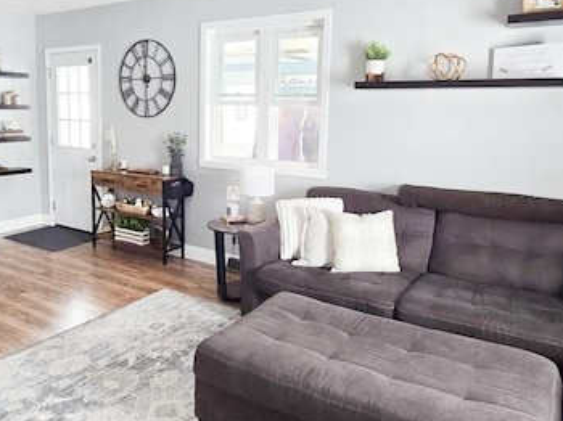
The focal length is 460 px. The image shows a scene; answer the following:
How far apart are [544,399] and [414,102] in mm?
2024

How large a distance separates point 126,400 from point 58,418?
0.31 metres

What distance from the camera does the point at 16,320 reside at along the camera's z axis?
3.02 m

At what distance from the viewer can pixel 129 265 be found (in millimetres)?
4139

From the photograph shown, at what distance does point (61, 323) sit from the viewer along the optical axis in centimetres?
302

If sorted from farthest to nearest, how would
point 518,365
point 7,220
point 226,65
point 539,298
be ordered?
point 7,220 → point 226,65 → point 539,298 → point 518,365

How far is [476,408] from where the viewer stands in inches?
66.8

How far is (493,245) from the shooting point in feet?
9.71

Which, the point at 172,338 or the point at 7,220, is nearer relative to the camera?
the point at 172,338

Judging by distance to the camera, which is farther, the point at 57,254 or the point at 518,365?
the point at 57,254

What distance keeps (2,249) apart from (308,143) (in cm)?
318

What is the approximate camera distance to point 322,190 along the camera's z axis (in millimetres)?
3452

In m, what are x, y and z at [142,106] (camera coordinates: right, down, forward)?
(-1.40, -1.04, 4.41)

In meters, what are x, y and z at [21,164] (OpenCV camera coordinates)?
(-3.01, -0.53, 5.02)

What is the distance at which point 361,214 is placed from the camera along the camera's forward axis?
325 cm

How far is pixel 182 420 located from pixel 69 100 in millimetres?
3956

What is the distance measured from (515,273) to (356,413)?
1593mm

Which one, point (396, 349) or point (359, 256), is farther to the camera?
point (359, 256)

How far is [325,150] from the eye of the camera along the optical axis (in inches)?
143

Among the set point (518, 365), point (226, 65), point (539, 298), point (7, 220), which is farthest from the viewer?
point (7, 220)

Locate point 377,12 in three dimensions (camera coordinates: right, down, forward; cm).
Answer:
(67, -142, 326)

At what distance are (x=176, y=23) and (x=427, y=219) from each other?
8.98 feet

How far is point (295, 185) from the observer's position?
3820mm
